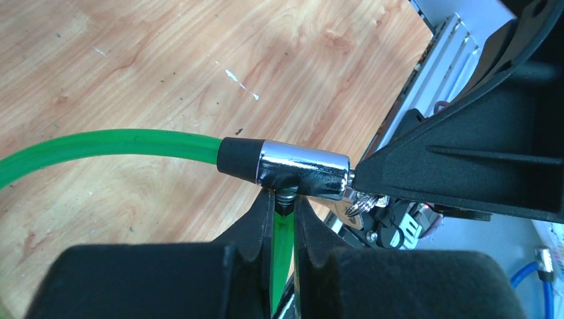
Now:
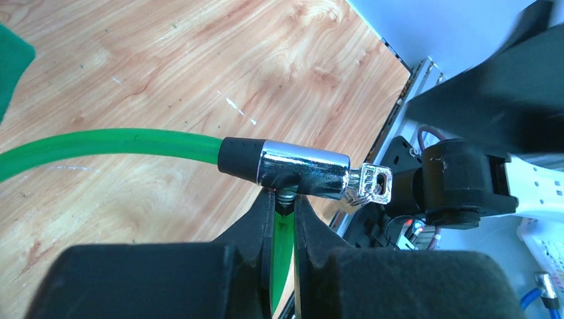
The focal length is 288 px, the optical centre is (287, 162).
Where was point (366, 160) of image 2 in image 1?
[376, 134]
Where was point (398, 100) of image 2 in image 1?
[417, 66]
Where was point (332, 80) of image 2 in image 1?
[344, 45]
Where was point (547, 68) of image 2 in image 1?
moved
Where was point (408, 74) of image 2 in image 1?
[431, 34]
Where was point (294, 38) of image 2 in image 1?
out of view
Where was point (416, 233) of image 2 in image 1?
[421, 210]
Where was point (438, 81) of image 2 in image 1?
[463, 42]
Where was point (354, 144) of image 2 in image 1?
[364, 119]
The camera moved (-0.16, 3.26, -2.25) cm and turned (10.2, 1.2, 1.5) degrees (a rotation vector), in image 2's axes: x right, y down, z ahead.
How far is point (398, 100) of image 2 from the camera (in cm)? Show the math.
Match in image 1: (417, 66)
Lens distortion: small
Without the rotation = (417, 66) rotated by (-10.2, -1.2, -1.5) degrees = (403, 118)
Disparity in y = 118 - 100 = 18 px
Pixels from centre = 118 - 162 = -44 px
Depth = (focal length * move down - pixels from centre * move ahead) / disparity = (288 * 3.26 - (-44) * (-2.25)) / 18 = (938.88 - 99) / 18 = 839.88 / 18 = 46.7 cm
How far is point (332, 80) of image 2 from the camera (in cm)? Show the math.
Match in image 1: (344, 45)
Lens distortion: small
Without the rotation = (344, 45) rotated by (-10.2, -1.2, -1.5) degrees = (333, 100)
Disparity in y = 100 - 80 = 20 px
Pixels from centre = 100 - 162 = -62 px
Depth = (focal length * move down - pixels from centre * move ahead) / disparity = (288 * 3.26 - (-62) * (-2.25)) / 20 = (938.88 - 139.5) / 20 = 799.38 / 20 = 40.0 cm
